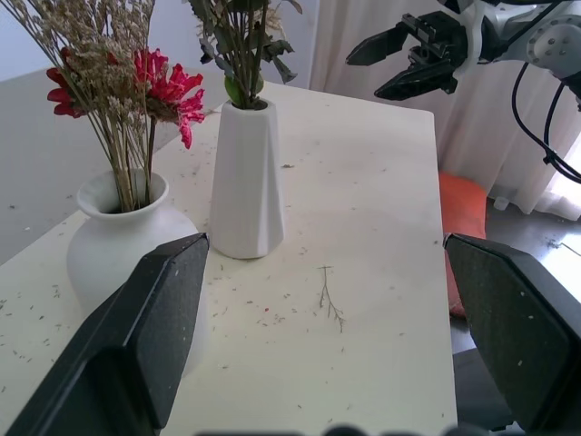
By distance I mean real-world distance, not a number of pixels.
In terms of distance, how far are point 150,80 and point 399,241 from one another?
30.5cm

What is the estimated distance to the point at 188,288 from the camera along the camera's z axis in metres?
0.086

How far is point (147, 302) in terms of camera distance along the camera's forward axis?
6.6 centimetres

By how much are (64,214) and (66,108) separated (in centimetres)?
24.2

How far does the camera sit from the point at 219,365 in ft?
0.872

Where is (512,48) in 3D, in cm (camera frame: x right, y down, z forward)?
(23.3, -18.1, 37.2)

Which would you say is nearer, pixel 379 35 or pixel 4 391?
pixel 4 391

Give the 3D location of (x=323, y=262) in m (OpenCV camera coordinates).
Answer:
(0.032, 0.043, 0.358)

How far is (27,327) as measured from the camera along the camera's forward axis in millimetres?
273

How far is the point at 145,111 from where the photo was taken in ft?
0.600

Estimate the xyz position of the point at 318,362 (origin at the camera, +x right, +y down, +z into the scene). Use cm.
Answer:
(2.1, 11.0, 27.4)

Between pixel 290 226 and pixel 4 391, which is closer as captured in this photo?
pixel 4 391

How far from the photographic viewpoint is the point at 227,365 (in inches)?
10.48

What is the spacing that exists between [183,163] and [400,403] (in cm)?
37.8

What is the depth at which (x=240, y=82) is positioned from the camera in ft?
0.899

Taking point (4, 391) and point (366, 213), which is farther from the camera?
point (366, 213)

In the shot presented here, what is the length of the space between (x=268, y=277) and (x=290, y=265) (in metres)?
0.027

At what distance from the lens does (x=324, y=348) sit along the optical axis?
0.285m

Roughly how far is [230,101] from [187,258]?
0.752 ft

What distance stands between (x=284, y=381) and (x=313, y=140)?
1.297 ft

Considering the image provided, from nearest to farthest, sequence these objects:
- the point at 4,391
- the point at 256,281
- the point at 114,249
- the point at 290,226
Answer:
the point at 114,249 → the point at 4,391 → the point at 256,281 → the point at 290,226

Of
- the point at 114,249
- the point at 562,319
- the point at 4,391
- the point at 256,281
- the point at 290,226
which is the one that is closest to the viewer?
the point at 562,319

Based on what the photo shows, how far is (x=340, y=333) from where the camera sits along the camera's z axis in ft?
0.972
